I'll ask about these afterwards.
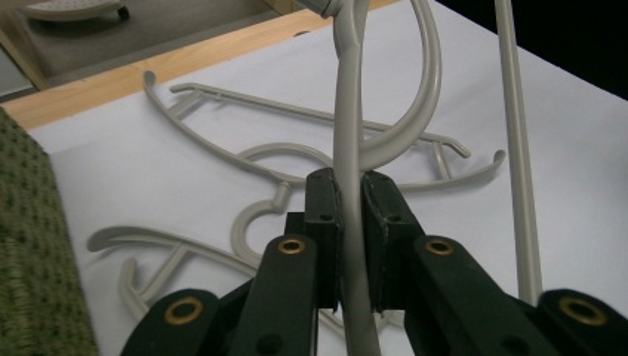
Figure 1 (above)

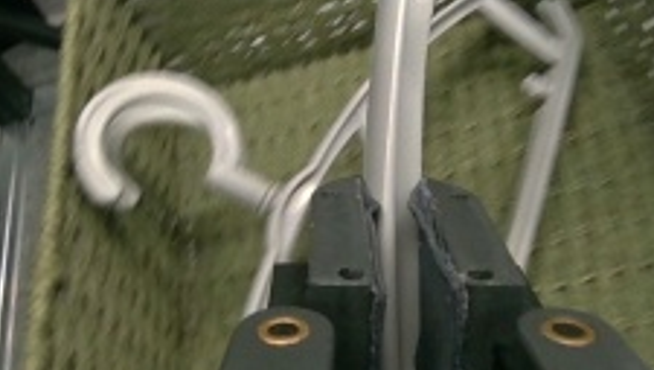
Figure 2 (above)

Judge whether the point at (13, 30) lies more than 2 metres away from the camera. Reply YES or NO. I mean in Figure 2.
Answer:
NO
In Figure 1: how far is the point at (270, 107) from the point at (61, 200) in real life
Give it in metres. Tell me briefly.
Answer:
Around 0.226 metres, point to point.
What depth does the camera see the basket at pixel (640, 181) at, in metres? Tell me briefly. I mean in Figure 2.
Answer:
0.296 metres.
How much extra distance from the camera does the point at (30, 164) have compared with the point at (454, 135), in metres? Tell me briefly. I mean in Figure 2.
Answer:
About 0.937 metres further away.
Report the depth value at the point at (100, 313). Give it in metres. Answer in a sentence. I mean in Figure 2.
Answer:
The camera is 0.227 metres from the point at (100, 313).
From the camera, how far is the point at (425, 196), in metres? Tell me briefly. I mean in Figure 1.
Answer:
0.320 metres or so.
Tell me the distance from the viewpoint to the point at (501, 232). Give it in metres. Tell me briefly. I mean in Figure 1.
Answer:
Somewhere near 0.300 metres.
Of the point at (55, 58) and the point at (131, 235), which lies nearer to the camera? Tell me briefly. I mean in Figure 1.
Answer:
Closer: the point at (131, 235)
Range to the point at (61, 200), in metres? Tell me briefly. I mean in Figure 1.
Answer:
Somewhere near 0.296 metres.
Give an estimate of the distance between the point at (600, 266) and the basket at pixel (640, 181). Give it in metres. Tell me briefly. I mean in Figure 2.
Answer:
Somewhere around 0.049 metres.
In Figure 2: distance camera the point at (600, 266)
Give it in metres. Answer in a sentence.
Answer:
The depth is 0.279 metres.
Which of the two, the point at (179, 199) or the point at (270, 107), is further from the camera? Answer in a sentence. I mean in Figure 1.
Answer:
My answer is the point at (270, 107).
